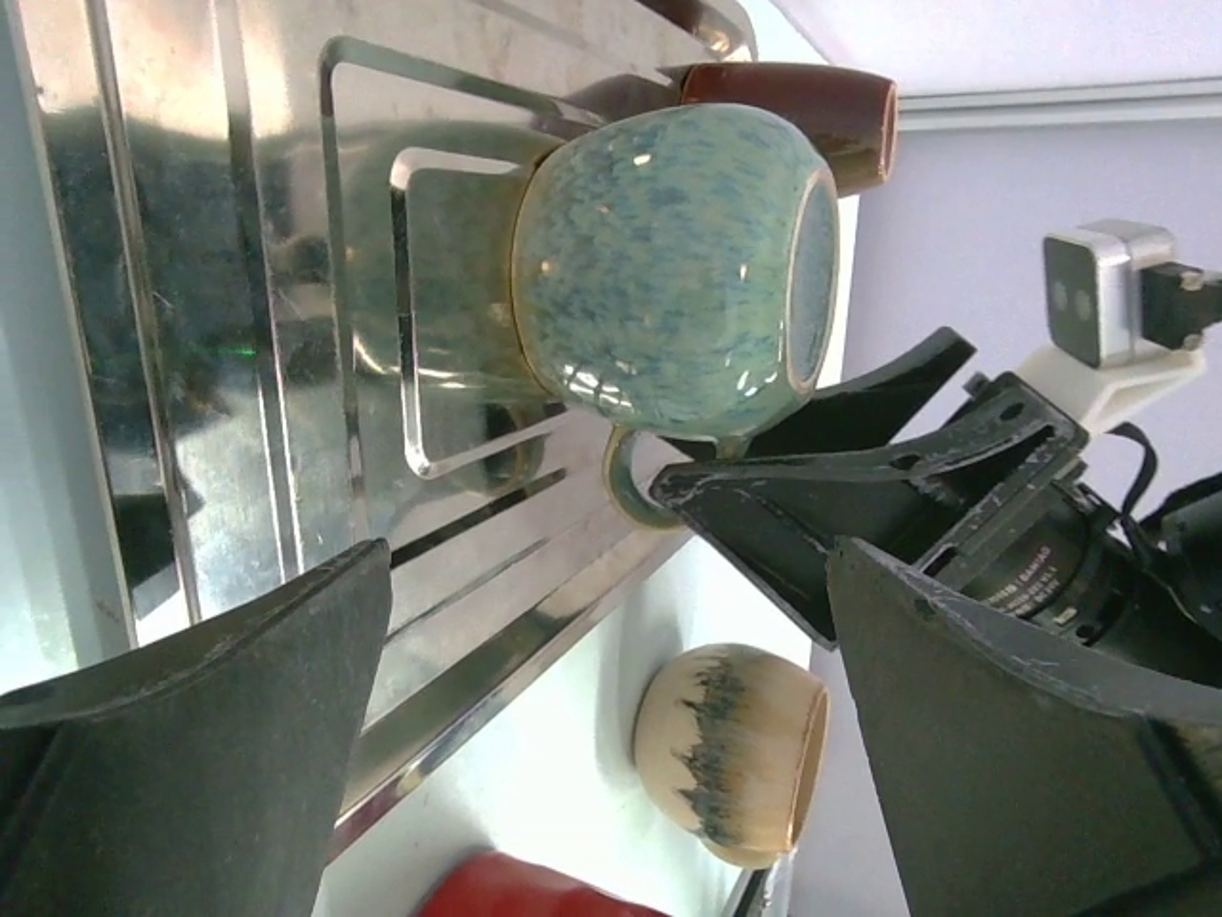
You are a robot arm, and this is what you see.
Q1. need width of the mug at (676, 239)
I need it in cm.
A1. 11.3

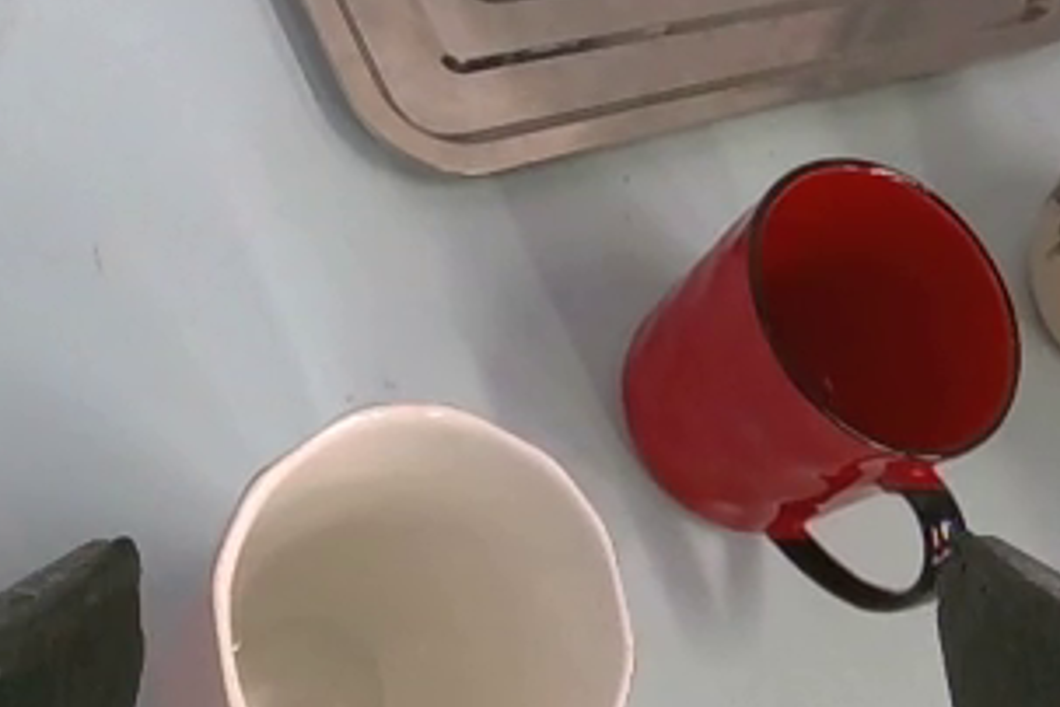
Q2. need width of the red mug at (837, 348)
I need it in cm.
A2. 9.0

